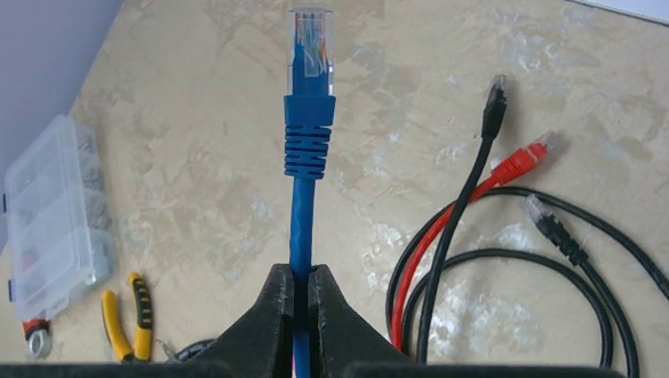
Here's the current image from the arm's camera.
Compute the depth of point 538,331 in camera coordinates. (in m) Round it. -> 0.28 m
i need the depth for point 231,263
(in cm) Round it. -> 42 cm
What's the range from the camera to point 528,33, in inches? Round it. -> 13 in
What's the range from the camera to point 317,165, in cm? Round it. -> 13 cm
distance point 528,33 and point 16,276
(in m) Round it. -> 0.56 m
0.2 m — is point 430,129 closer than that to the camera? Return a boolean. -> false
